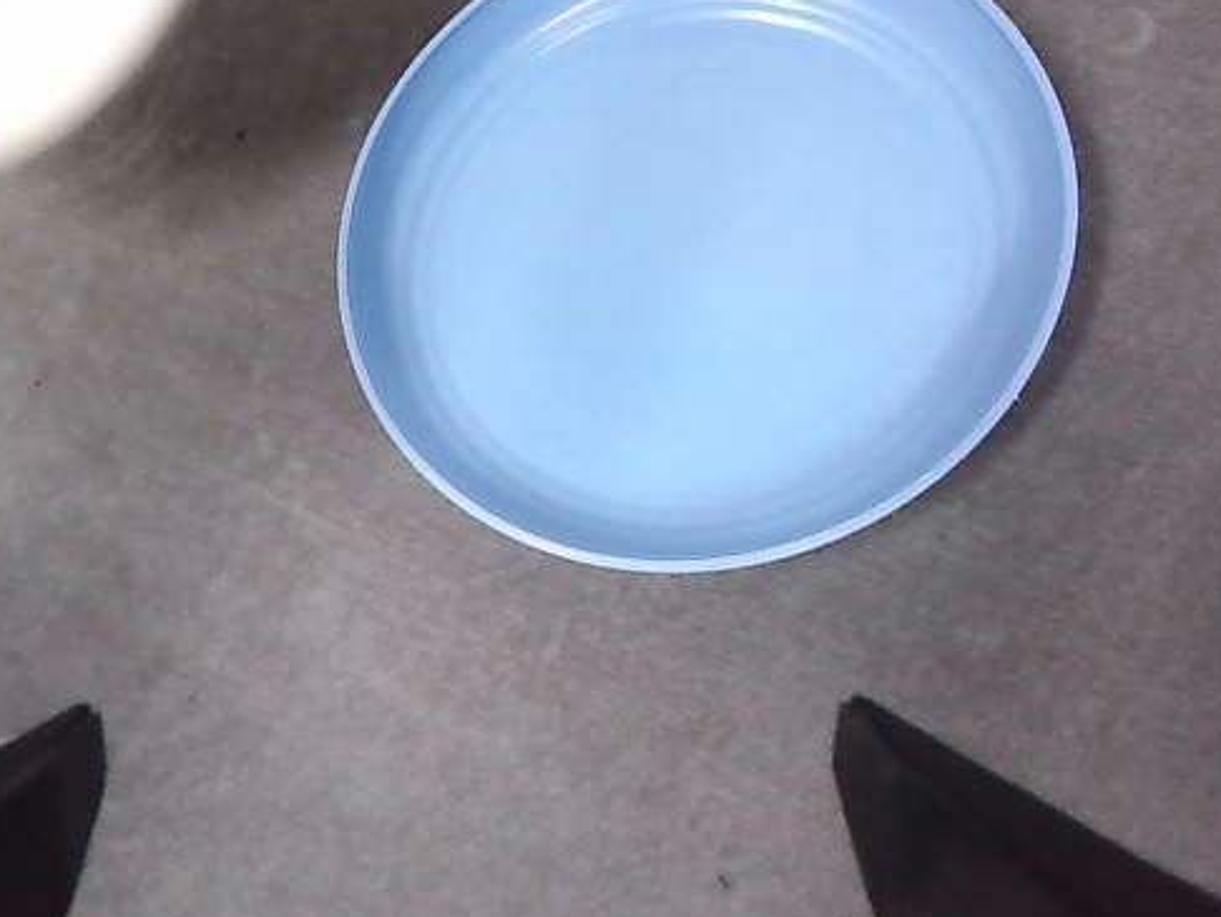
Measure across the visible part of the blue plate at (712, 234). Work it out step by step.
Actual size ≈ 19.9 cm
Opposite edges: (340, 238), (1076, 238)
Apparent size = 1076 - 340 = 736 px
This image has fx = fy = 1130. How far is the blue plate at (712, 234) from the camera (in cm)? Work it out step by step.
Distance = focal length · actual size / apparent size = 1130 · 19.9 / 736 = 30.6 cm
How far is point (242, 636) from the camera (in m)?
0.344
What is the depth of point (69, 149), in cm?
41.1
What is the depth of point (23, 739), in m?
0.111
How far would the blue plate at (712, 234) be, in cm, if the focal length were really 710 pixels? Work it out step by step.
Distance = focal length · actual size / apparent size = 710 · 19.9 / 736 = 19.2 cm
